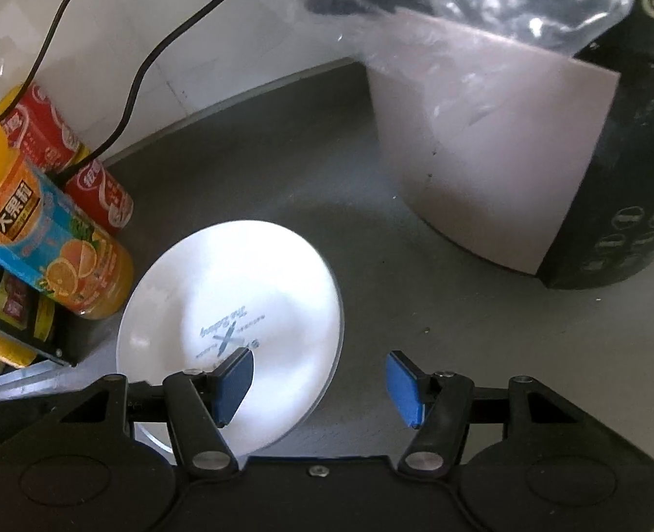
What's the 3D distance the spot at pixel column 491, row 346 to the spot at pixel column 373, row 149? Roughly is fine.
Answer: 20 centimetres.
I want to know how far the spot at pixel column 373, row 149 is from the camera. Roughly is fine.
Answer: 32 centimetres.
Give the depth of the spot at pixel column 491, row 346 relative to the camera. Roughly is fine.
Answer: 21 centimetres.
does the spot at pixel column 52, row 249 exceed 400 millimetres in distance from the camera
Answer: No.
